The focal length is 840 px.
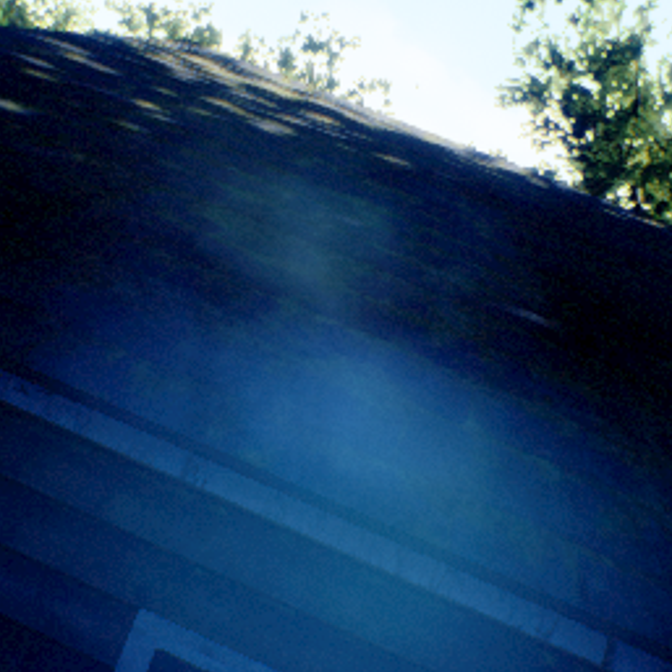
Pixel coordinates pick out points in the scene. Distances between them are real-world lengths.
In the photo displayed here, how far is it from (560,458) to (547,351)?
2.86ft

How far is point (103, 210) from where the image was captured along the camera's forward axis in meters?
2.75

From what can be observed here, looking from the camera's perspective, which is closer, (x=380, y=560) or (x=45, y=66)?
(x=380, y=560)

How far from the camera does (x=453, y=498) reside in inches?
71.8

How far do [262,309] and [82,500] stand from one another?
3.87 feet

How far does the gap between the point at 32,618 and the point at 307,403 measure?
175 centimetres

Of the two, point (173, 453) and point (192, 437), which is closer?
point (192, 437)

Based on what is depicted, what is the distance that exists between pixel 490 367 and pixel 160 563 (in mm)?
1393

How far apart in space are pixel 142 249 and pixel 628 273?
3381mm

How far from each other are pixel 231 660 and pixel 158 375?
157cm

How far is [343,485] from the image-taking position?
5.64 feet

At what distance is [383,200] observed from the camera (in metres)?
4.47

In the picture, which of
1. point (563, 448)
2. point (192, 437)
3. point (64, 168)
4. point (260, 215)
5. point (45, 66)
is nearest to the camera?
point (192, 437)

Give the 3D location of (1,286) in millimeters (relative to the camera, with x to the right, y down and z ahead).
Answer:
(-802, -121, 1995)

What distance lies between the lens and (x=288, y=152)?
4.78 meters

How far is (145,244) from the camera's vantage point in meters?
2.59

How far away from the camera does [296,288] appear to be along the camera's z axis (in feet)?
8.87

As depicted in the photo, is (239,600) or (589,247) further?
(589,247)

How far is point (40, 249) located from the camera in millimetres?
2277

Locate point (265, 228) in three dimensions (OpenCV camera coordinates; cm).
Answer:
(-27, -42, 321)

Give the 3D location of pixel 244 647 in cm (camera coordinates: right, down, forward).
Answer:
(-33, 111, 302)

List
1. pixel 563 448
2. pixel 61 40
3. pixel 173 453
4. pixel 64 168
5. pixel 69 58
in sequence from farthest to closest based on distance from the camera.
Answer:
1. pixel 61 40
2. pixel 69 58
3. pixel 64 168
4. pixel 563 448
5. pixel 173 453

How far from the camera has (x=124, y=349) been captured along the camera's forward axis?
6.31 feet
